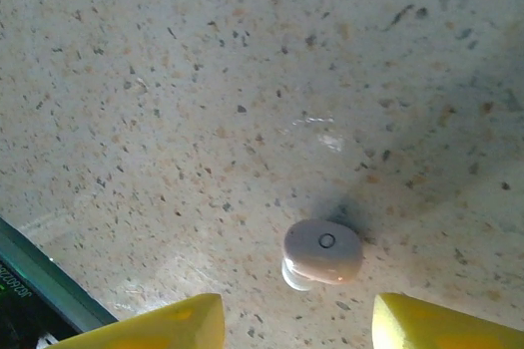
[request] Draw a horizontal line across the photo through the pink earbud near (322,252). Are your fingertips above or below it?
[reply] below
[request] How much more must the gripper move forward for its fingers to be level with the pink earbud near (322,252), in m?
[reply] 0.011 m
